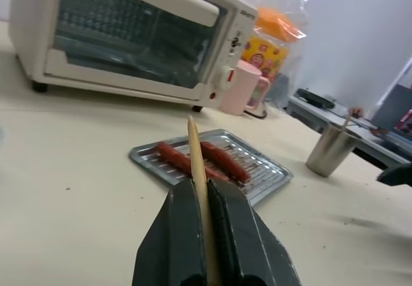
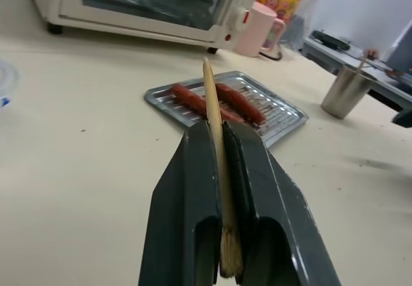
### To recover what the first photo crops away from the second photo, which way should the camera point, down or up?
down

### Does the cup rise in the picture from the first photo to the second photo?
yes

